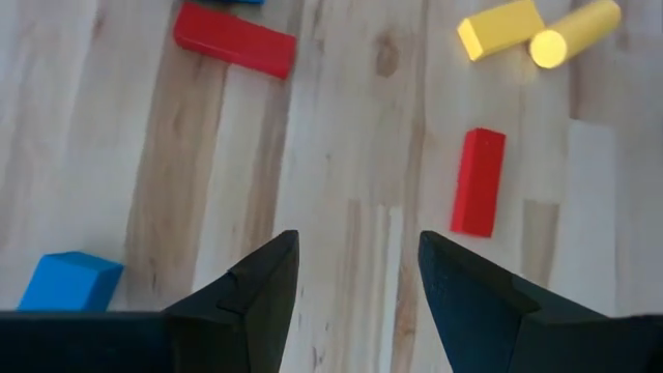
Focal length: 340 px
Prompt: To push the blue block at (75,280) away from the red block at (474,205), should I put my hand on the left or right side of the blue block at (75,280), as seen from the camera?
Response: right

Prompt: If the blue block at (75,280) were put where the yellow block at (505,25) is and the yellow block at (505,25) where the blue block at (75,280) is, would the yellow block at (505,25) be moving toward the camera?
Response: yes

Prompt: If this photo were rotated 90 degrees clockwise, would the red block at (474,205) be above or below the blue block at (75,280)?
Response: below

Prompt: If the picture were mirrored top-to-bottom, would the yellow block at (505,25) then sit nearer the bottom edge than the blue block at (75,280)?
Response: yes

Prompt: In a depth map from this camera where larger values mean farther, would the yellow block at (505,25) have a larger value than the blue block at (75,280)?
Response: yes

